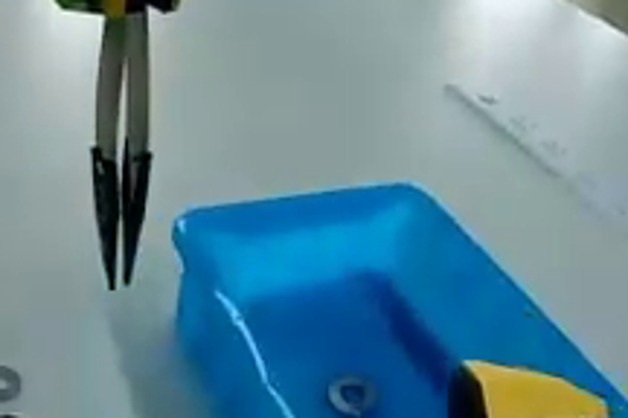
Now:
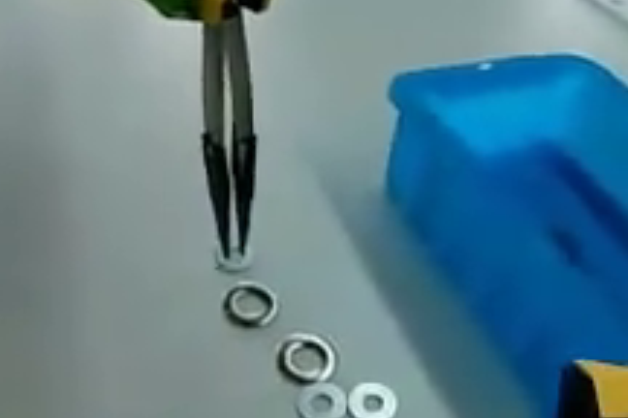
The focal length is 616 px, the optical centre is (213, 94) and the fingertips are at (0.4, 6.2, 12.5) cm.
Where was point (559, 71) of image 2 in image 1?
[386, 201]
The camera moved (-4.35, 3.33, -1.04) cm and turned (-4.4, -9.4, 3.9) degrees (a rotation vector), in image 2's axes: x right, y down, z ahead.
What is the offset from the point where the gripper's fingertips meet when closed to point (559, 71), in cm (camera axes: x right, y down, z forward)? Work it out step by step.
Match in image 1: (386, 201)
Lens distortion: too large to triangulate
Estimated depth: about 26.4 cm
Right of the camera: about 16.7 cm
Down from the camera: about -1.1 cm
From the fingertips = (right, down, depth) - fingertips = (16.7, -1.1, 26.4) - (0.4, 6.2, 12.5) = (16.3, -7.3, 13.9) cm
If I closed now, would that point be between the fingertips? no
